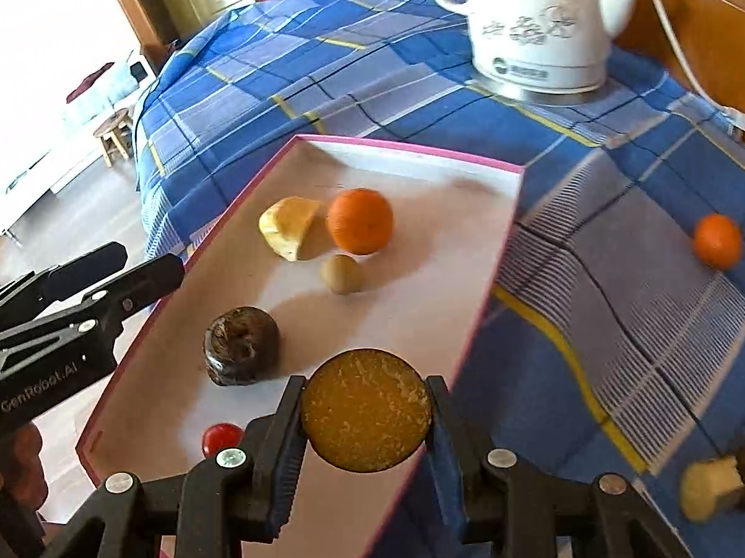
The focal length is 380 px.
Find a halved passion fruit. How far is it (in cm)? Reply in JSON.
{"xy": [366, 409], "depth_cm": 9.9}
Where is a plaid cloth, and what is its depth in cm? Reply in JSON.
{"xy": [651, 316], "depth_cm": 17.9}
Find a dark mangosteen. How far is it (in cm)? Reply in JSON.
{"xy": [241, 345], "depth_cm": 19.8}
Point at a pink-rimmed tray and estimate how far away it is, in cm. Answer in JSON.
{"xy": [404, 149], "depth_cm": 25.8}
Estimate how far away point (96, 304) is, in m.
0.123
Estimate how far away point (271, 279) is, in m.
0.251
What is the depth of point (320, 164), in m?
0.304
